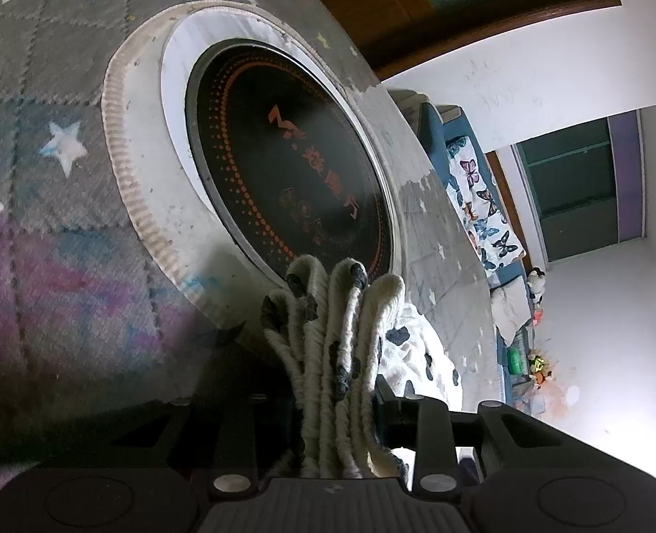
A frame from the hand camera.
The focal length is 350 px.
The distance from the camera to point (322, 317) comes out to 124 mm.
The distance from the camera to point (361, 111) comes out to 382 mm.
The distance from the camera to point (129, 187) comes out to 123 mm.
The distance from the camera to point (593, 164) comes out to 2555 mm.
The distance from the camera to point (512, 280) comes out to 2716 mm.
